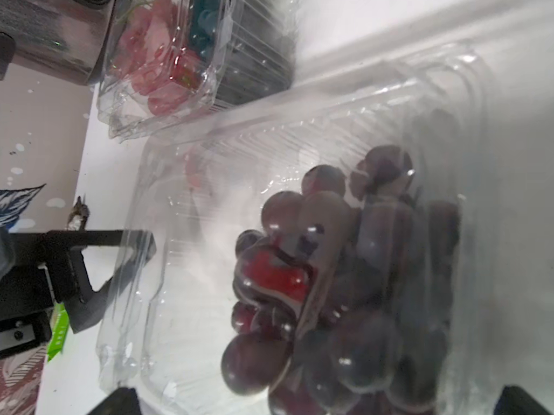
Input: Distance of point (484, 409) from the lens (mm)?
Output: Point (484, 409) sits 121 millimeters from the camera.
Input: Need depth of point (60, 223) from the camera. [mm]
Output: Along the camera's viewing axis, point (60, 223) is 723 millimeters out.
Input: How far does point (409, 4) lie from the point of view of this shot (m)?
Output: Along the camera's viewing axis, point (409, 4) is 0.168 meters out.
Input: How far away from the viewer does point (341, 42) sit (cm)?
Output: The camera is separated from point (341, 42) by 20.2 centimeters.
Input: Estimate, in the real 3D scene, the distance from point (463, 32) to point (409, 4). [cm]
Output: The segment joining point (463, 32) and point (409, 4) has a length of 3.6 centimeters.
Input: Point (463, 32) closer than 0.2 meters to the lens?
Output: yes
